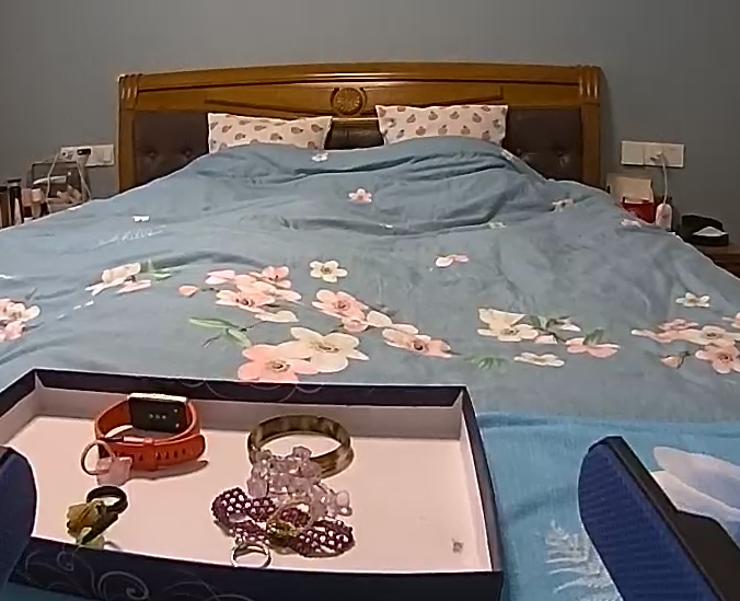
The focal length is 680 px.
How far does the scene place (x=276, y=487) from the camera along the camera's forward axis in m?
0.341

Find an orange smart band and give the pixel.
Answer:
[147,445]

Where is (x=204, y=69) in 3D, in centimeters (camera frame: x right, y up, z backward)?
(-62.6, 88.4, -241.3)

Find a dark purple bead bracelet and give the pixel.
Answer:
(282, 521)

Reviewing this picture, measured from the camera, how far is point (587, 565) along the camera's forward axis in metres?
0.292

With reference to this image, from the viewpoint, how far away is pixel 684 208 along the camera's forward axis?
2.363 meters

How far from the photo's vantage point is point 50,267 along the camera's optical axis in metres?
1.146

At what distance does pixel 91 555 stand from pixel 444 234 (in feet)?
4.173

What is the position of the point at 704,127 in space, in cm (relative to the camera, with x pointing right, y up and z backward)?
(128.0, 63.1, -226.7)

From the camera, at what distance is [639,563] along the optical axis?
0.287 feet

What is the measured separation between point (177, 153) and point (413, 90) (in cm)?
89.6

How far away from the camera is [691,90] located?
87.97 inches

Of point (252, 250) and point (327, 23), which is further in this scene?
point (327, 23)

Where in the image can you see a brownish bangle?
(300, 441)

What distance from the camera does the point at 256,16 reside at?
233.7 cm

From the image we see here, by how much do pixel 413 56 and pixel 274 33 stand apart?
526mm

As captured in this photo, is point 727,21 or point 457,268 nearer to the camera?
point 457,268

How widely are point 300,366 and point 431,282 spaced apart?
0.478 metres

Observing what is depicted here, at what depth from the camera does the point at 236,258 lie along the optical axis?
3.363 feet

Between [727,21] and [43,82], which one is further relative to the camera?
[43,82]
